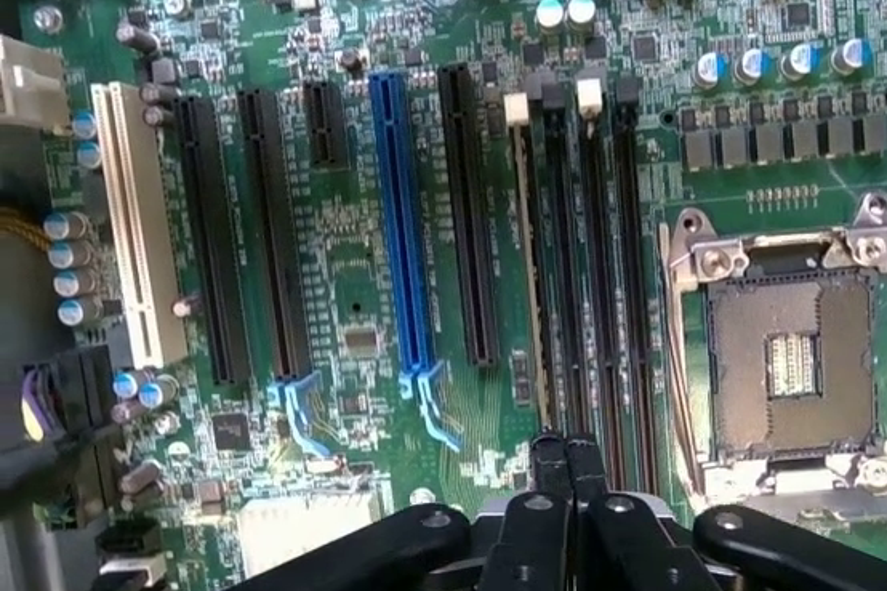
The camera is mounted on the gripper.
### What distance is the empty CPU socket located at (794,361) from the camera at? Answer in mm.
195 millimeters

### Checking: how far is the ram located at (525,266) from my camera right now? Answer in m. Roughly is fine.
0.20 meters

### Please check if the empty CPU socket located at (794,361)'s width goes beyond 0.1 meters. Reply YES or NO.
NO

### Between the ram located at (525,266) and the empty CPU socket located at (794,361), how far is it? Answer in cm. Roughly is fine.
9 centimeters

